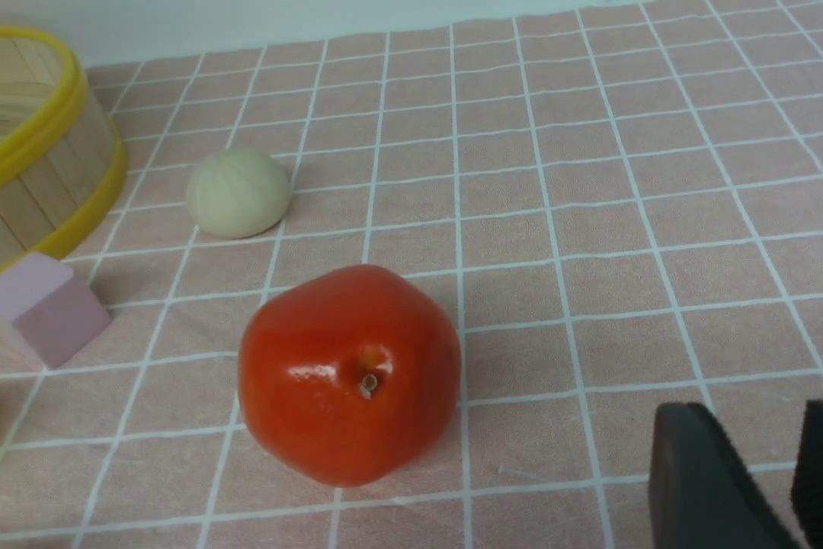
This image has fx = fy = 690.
The width of the red fruit at (347, 373) is 0.078m.
